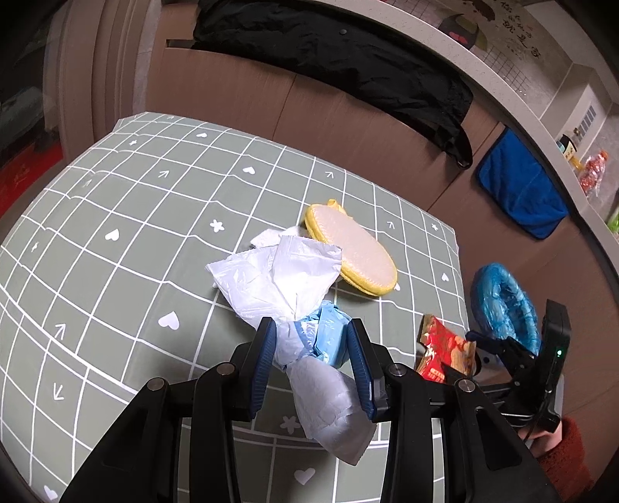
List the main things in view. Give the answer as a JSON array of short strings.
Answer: ["table with a checked cover", "crumpled white item with a blue band", "round padded item with a yellow edge", "red packet", "blue plastic bag", "blue cloth", "black fabric item", "black gripper with blue pads"]
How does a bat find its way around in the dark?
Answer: Many bats make high-pitched calls and listen for the echoes.
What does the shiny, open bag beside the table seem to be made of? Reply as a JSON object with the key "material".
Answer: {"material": "plastic"}
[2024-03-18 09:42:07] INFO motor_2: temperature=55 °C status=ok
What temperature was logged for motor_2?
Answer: 55 °C
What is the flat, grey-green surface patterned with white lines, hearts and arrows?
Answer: It is a tabletop, or a cover laid over one.
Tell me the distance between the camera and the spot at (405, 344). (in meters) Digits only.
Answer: 0.206
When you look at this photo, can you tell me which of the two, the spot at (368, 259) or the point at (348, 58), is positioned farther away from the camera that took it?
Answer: point at (348, 58)
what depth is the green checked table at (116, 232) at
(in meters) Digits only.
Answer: 0.160
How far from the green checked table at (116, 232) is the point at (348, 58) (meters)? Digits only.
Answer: 0.492
